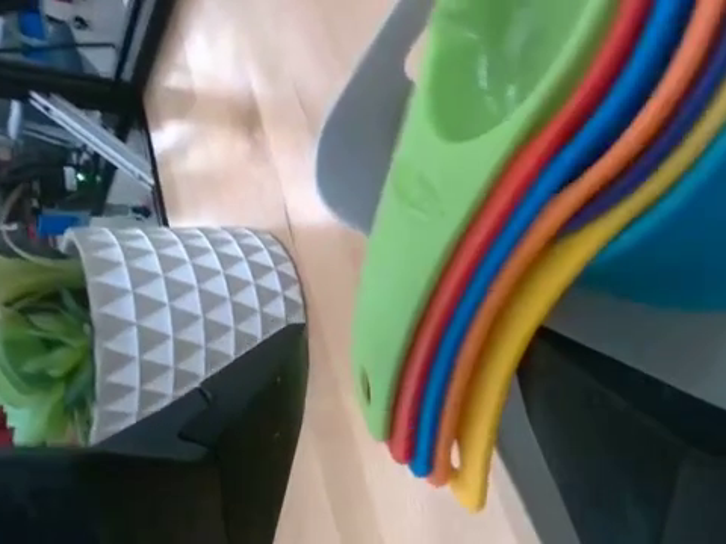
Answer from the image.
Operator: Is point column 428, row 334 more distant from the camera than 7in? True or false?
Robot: False.
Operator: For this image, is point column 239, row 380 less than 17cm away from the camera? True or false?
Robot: True.
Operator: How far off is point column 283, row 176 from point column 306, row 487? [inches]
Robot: They're about 8.4in apart.
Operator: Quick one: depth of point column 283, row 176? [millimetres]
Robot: Approximately 334mm.
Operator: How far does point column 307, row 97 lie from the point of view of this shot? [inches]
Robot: It's roughly 12.1in from the lens.
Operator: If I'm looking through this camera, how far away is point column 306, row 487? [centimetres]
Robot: Close to 33.2cm.
